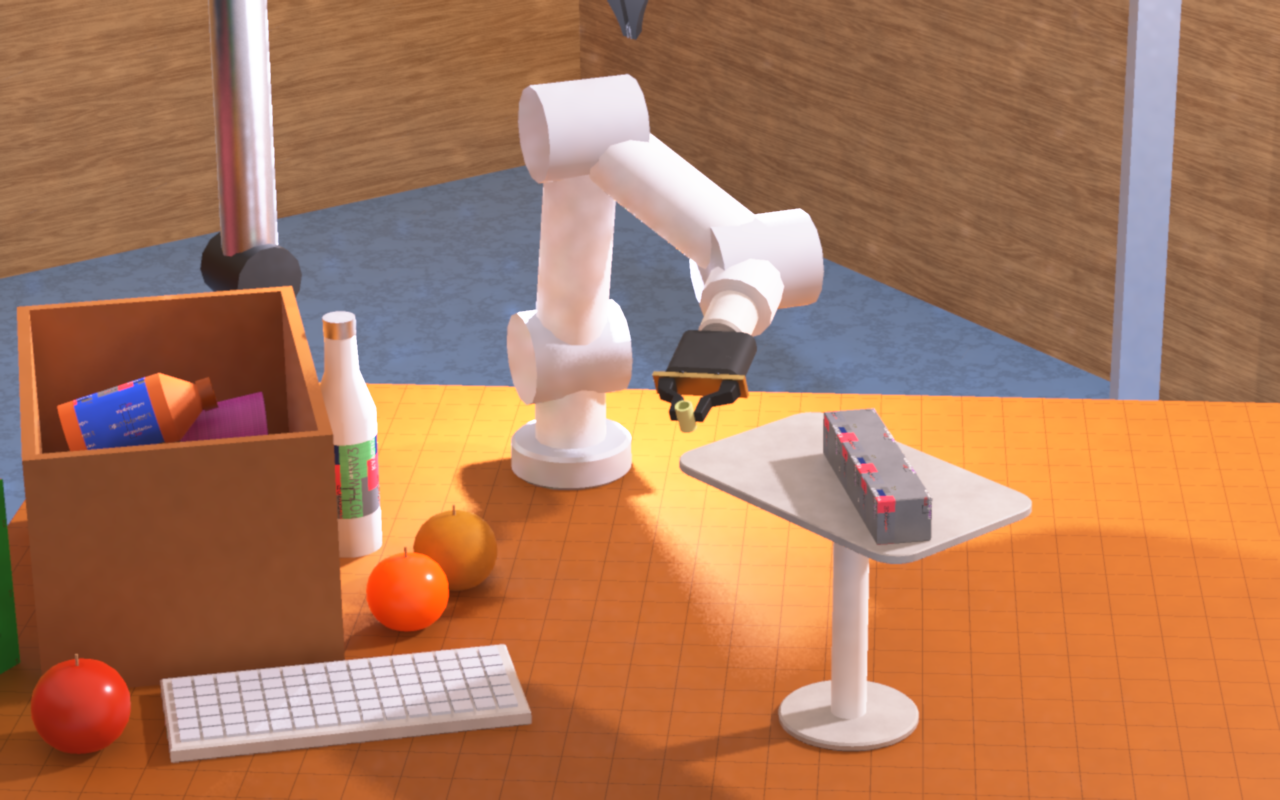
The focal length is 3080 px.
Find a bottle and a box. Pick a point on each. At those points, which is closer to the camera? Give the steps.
Bottle: at (136, 413), depth ≈ 282.3 cm
Box: at (877, 476), depth ≈ 242.3 cm
Depths: 242.3 < 282.3
Closer: box
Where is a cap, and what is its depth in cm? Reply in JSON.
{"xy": [685, 416], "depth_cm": 275.0}
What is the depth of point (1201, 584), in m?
2.831
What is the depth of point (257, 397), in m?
2.901
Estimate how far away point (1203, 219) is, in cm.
534.4
